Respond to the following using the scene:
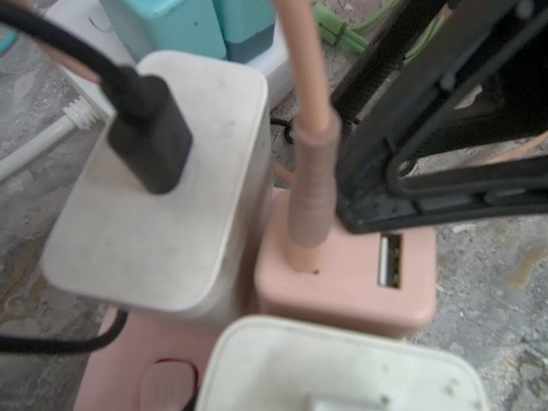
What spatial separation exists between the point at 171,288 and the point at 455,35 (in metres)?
0.067

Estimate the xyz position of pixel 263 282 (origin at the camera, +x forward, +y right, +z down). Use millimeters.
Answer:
(75, -2, 15)

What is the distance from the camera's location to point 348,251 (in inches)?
2.92

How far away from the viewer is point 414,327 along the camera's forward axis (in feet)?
0.226

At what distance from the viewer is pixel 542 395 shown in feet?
0.436

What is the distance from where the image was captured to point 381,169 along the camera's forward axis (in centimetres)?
7.0

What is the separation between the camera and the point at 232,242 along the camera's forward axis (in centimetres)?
7.2

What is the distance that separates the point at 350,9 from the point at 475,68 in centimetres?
18.5

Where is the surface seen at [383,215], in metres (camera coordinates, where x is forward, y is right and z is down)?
(0.073, 0.024, 0.002)

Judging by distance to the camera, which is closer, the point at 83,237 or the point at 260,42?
the point at 83,237

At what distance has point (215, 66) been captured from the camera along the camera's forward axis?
0.269ft

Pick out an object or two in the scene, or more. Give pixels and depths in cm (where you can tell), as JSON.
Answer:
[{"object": "white-corded plug", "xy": [292, 375], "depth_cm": 5.8}, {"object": "pink socket strip", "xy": [122, 402]}, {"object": "black-corded plug", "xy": [152, 138], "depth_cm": 6.1}]

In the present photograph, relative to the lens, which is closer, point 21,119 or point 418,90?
point 418,90

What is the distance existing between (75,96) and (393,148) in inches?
7.01

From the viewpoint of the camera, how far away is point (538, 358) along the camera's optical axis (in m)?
0.138

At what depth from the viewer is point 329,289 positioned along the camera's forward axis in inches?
2.82

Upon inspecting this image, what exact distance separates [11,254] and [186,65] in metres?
0.125

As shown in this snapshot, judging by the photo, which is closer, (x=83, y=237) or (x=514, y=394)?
(x=83, y=237)
